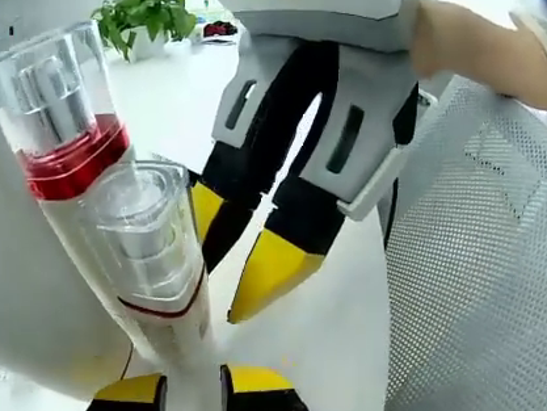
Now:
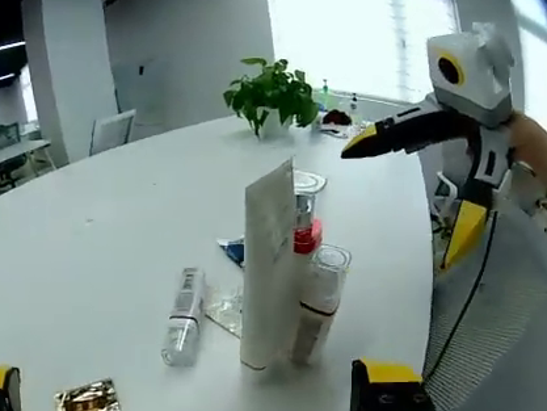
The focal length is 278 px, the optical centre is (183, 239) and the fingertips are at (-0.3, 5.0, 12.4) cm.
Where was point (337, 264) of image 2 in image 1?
[148, 212]
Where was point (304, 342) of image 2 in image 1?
[163, 348]
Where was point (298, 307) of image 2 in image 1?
[119, 303]
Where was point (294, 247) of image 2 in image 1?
[34, 188]
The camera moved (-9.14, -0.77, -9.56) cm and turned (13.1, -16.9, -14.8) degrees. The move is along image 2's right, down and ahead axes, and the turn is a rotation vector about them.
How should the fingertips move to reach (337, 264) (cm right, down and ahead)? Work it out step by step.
Match in image 1: (148, 212)
Lens distortion: too large to triangulate
Estimated depth: about 16.5 cm
Right of the camera: about 10.3 cm
Down from the camera: about 1.7 cm
From the fingertips = (right, down, depth) - fingertips = (10.3, 1.7, 16.5) - (-0.3, 5.0, 12.4) = (10.6, -3.3, 4.1) cm
Between the fingers? no
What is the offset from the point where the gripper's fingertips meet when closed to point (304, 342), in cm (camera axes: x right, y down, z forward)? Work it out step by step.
Match in image 1: (163, 348)
Lens distortion: too large to triangulate
Estimated depth: about 20.2 cm
Right of the camera: about 10.0 cm
Down from the camera: about 8.4 cm
From the fingertips = (right, down, depth) - fingertips = (10.0, 8.4, 20.2) - (-0.3, 5.0, 12.4) = (10.3, 3.4, 7.8) cm
Between the fingers? no
